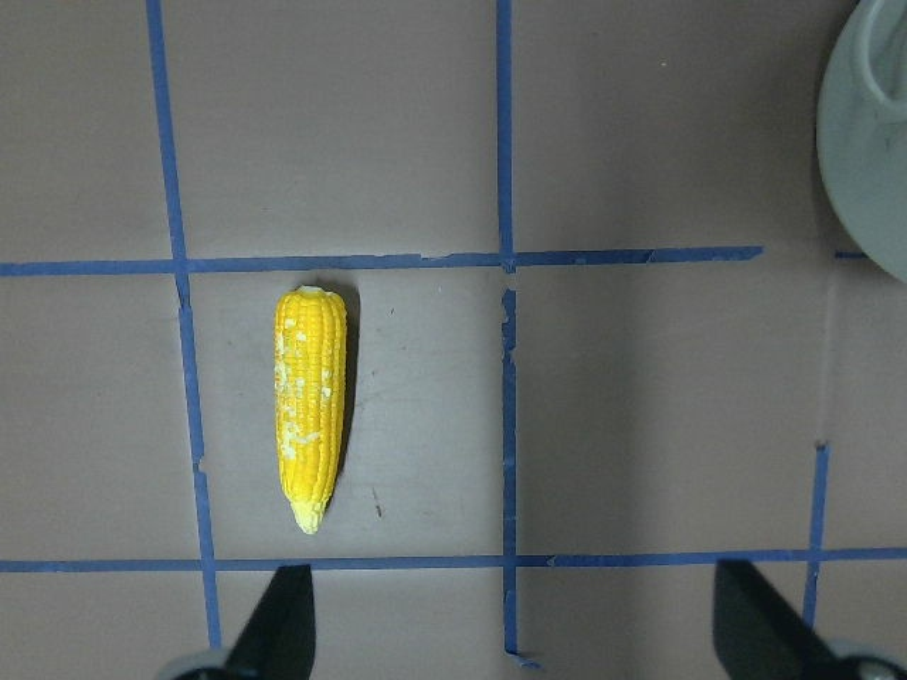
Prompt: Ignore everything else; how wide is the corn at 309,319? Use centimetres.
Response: Approximately 4.5 cm.

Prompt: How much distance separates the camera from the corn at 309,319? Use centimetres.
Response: About 44.1 cm from the camera.

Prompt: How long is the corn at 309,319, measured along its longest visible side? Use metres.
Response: 0.181 m, roughly.

